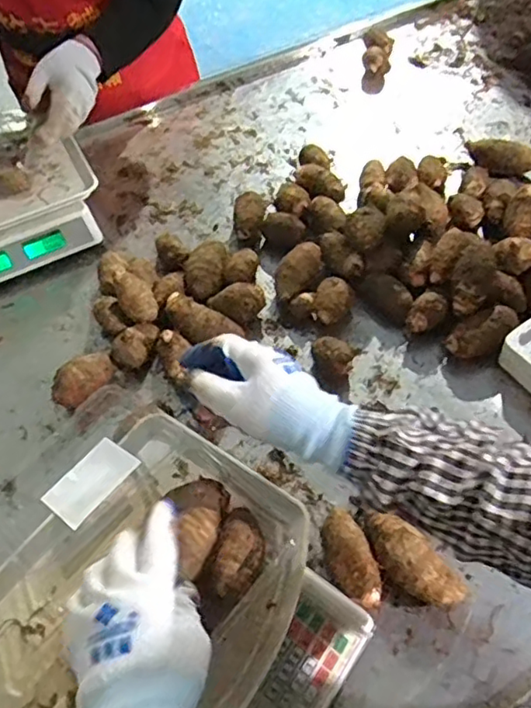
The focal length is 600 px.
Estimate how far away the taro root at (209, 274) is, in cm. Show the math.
Opposite edges: (205, 241), (205, 300)
True span ≈ 8.2 cm
Apparent span = 300 - 241 = 59 px
Depth = focal length · true span / apparent span = 600 · 8.2 / 59 = 83.4 cm
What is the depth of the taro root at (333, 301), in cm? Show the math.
Opposite edges: (332, 276), (332, 326)
True span ≈ 6.7 cm
Apparent span = 326 - 276 = 50 px
Depth = focal length · true span / apparent span = 600 · 6.7 / 50 = 80.4 cm
